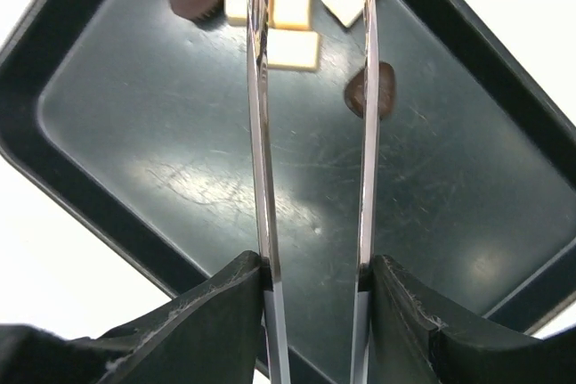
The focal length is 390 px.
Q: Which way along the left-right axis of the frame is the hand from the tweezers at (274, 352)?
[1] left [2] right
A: 2
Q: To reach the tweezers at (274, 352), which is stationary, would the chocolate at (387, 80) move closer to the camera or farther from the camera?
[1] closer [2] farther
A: 1
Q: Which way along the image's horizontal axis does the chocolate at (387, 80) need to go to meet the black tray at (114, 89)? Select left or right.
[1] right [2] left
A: 2
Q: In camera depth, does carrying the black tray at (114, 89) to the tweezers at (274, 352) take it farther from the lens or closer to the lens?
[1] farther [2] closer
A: 2
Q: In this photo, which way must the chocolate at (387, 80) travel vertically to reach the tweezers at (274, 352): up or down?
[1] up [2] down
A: 2
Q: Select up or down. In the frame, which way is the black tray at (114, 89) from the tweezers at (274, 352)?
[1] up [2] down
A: 1
